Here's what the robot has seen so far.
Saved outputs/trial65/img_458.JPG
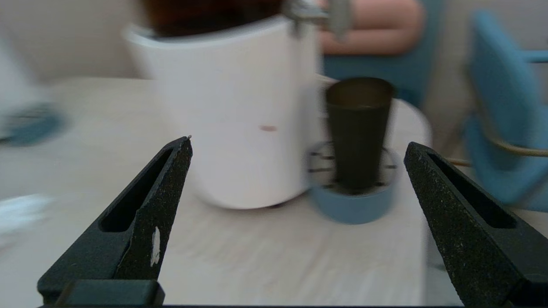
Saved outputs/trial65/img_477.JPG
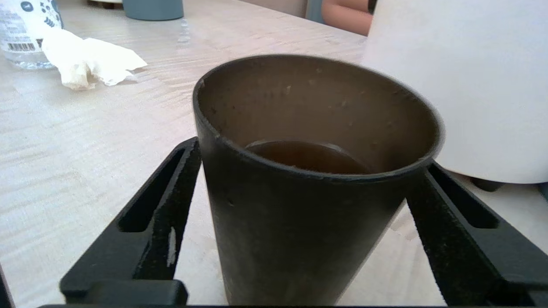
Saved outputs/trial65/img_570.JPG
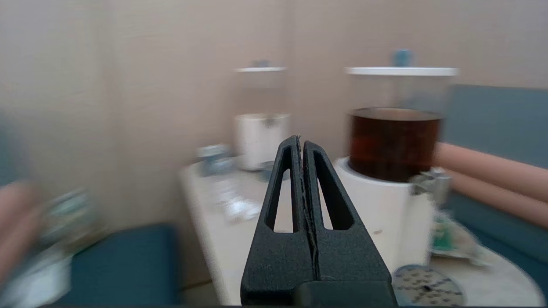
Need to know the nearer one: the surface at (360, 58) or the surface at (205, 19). The surface at (205, 19).
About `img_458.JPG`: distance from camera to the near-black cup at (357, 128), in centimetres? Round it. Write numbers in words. Thirty-one centimetres.
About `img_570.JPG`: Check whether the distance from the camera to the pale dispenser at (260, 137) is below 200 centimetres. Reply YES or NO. YES.
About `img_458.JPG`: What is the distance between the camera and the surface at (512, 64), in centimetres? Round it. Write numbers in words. Sixty-three centimetres.
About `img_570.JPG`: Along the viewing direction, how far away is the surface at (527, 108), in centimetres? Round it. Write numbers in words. One hundred sixteen centimetres.
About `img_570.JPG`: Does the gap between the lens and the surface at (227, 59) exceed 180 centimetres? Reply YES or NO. NO.
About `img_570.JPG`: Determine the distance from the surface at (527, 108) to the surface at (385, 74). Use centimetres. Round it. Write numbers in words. One hundred three centimetres.
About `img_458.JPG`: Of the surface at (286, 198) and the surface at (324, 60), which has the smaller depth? The surface at (286, 198).
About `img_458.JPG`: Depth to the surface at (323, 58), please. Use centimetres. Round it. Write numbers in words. One hundred twenty-six centimetres.
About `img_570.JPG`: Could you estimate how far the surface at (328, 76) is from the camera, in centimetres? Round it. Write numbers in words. One hundred fifty-three centimetres.
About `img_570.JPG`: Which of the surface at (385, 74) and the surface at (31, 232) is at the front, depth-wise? The surface at (385, 74).
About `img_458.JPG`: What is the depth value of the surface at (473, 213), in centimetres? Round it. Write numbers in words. Nine centimetres.
